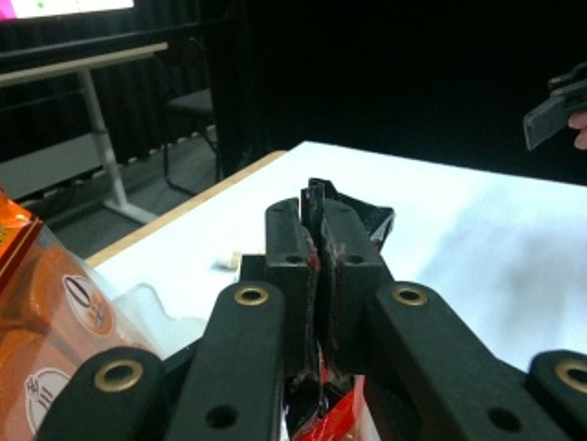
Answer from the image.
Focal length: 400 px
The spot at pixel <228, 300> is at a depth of 71 mm.
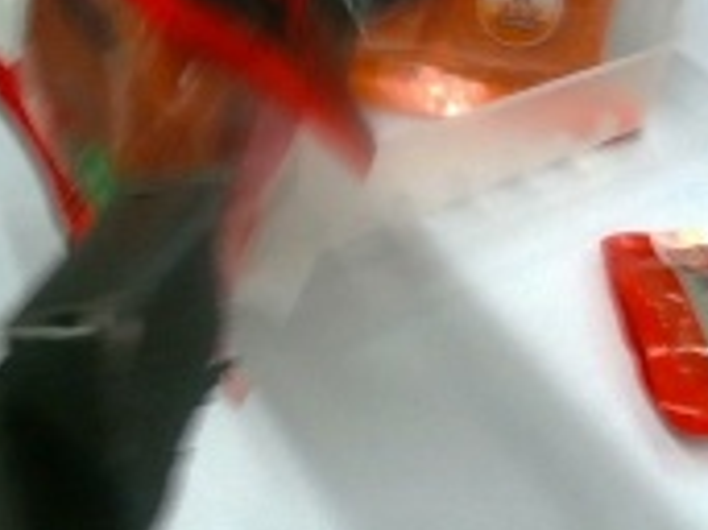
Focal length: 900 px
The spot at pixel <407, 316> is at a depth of 323 mm.
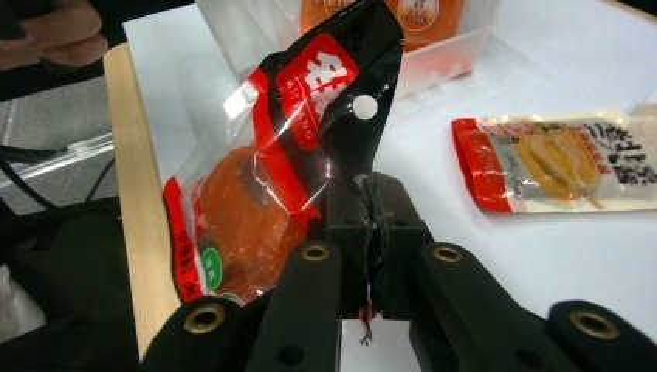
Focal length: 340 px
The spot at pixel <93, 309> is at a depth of 266 mm.
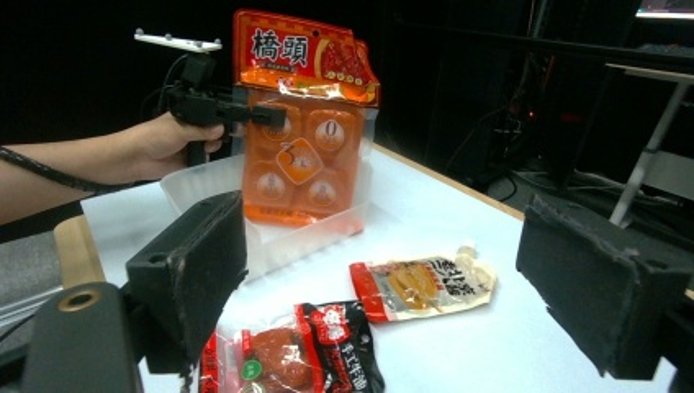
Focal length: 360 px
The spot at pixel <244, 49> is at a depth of 445 mm.
